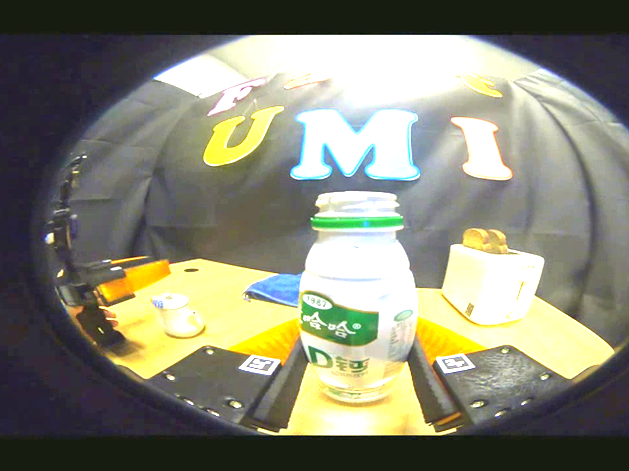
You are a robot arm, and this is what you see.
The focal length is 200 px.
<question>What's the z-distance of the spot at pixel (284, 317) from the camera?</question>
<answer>13.0 inches.</answer>
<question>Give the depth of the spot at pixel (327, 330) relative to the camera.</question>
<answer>3.1 inches.</answer>
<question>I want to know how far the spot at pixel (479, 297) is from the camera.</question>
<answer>9.2 inches.</answer>
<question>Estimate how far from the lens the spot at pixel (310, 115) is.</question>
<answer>20.5 inches.</answer>
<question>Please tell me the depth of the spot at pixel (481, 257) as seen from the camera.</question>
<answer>9.9 inches.</answer>
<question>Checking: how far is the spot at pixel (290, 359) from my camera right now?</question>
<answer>3.1 inches.</answer>
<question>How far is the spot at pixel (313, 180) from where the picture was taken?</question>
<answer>21.2 inches.</answer>
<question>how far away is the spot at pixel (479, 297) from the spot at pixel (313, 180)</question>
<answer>20.2 inches.</answer>
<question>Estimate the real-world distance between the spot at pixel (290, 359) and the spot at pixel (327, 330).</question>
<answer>1.1 inches.</answer>
